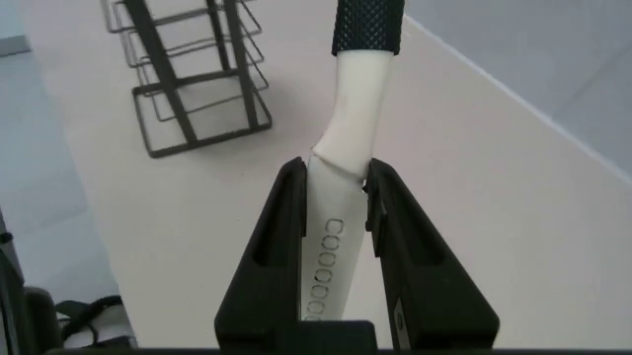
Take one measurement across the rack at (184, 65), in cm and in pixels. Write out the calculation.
Physical span ≈ 15.9 cm
Opposite edges: (137, 77), (258, 47)
Span in pixels = √((258 − 137)² + (77 − 47)²) = 125 px
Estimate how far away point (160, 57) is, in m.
0.281
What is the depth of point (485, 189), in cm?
33.8
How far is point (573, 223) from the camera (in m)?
0.323
